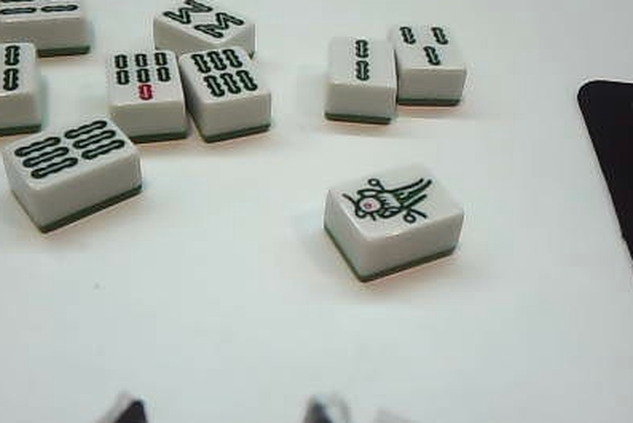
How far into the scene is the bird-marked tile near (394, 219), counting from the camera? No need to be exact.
approximately 10in

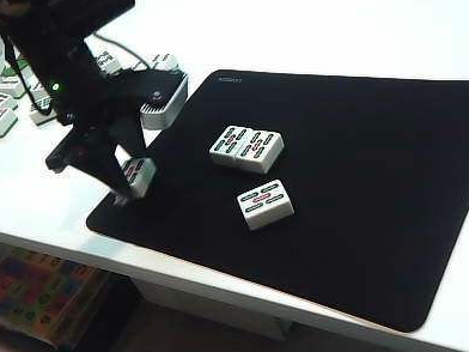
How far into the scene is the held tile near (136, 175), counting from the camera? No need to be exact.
approximately 23in

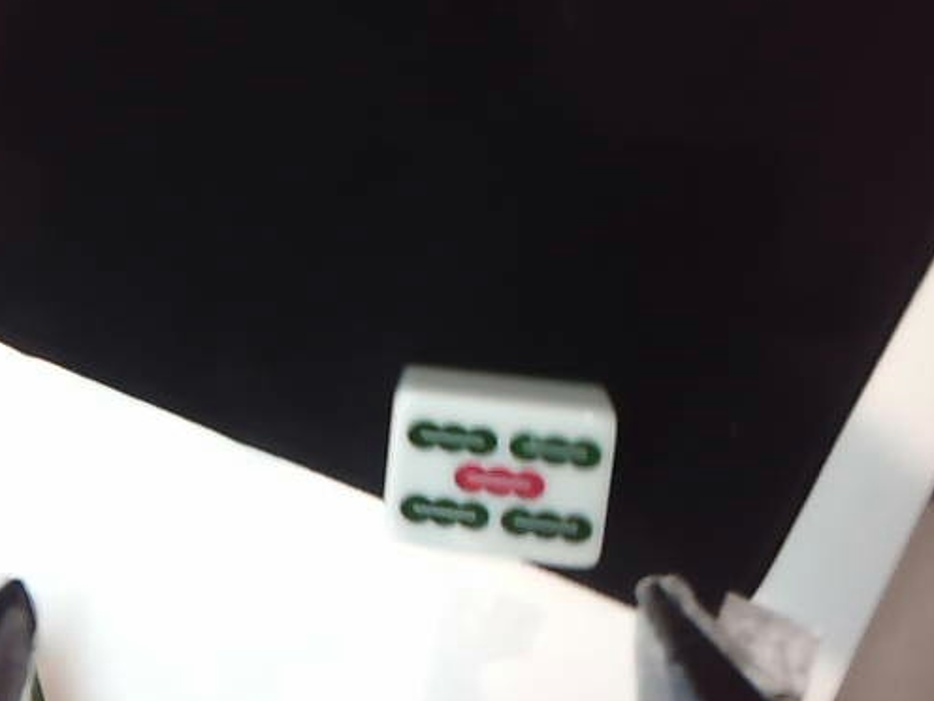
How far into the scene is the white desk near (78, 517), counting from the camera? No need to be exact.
approximately 8in

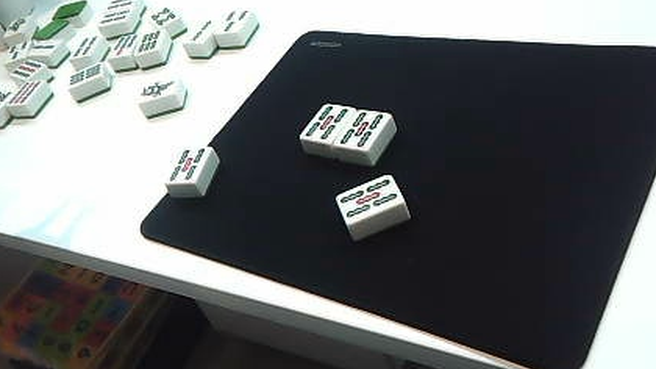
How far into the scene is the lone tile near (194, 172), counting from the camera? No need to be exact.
approximately 24in

